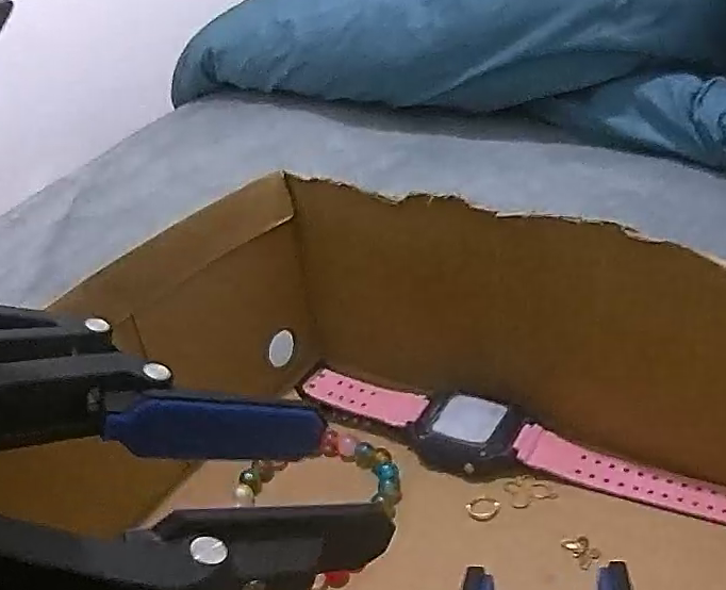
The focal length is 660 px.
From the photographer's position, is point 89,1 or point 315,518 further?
point 89,1

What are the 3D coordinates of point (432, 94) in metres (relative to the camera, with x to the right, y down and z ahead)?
(0.067, -0.227, 0.713)

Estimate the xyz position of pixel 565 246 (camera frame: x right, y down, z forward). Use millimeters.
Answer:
(77, -20, 243)

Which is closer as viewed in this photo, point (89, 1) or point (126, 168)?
point (126, 168)

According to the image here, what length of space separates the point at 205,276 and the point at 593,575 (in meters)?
0.215

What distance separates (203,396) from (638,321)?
0.163m

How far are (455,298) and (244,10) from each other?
861 mm

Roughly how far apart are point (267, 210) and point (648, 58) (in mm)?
449

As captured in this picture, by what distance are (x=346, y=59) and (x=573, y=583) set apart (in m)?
0.670

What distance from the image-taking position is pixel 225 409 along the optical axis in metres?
0.162

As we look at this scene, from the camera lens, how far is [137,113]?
171.1 cm

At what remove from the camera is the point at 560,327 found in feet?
0.851

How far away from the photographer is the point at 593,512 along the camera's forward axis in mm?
245

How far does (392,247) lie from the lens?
301mm

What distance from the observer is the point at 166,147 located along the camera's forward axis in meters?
0.823

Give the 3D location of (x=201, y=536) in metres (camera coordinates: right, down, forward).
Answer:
(-0.033, 0.044, 0.118)

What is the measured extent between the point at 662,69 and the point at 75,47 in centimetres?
147.1

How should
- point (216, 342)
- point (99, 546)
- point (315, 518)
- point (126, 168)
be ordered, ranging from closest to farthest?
point (99, 546) → point (315, 518) → point (216, 342) → point (126, 168)

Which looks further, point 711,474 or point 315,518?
point 711,474

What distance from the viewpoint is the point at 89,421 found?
0.502 feet

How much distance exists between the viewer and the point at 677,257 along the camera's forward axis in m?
0.213

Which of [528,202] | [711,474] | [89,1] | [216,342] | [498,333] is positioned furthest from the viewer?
[89,1]

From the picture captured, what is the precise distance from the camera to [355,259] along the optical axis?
320 mm
